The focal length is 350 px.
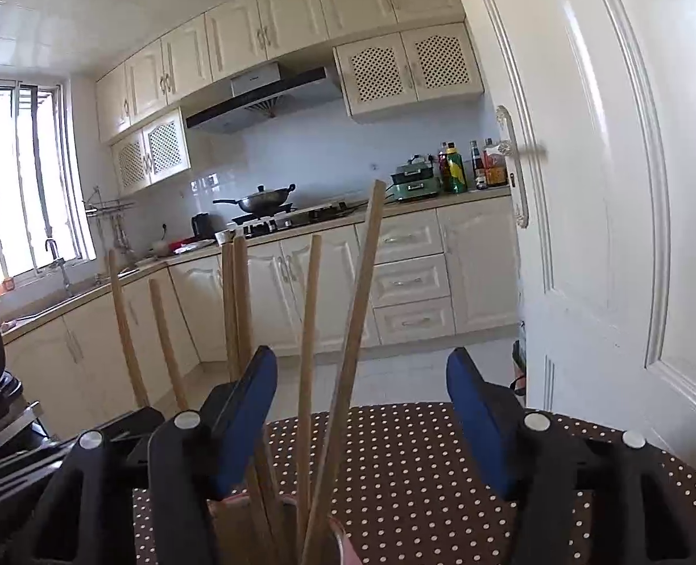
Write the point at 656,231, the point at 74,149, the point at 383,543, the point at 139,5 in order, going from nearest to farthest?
the point at 383,543
the point at 656,231
the point at 139,5
the point at 74,149

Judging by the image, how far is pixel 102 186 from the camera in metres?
2.005

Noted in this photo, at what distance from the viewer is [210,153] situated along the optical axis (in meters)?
2.177

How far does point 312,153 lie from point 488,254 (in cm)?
121.6

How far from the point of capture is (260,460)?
0.132 m

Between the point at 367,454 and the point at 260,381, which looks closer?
the point at 260,381

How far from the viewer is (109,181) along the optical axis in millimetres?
2065

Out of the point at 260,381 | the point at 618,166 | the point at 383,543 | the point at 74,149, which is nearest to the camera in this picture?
the point at 260,381

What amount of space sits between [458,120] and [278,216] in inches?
46.12

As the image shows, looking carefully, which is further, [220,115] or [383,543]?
[220,115]

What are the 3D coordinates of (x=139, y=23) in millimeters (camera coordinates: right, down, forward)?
(-1311, -1559, 1432)

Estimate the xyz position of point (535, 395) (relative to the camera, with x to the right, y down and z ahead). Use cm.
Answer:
(45.2, 28.2, 74.2)

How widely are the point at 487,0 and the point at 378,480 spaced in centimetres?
74.7

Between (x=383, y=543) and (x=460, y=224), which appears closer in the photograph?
(x=383, y=543)

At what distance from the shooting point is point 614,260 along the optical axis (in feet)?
1.182

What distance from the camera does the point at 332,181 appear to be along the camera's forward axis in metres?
2.105

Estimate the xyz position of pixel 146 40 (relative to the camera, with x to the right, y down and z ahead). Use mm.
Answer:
(-1372, -1581, 1651)

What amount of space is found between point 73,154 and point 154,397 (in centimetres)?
168.8

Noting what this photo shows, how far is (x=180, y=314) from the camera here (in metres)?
1.986

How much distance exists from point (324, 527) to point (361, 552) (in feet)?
0.382

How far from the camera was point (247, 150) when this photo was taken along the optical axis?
7.024 ft

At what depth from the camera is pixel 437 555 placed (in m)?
0.173

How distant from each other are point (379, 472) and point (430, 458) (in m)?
0.044
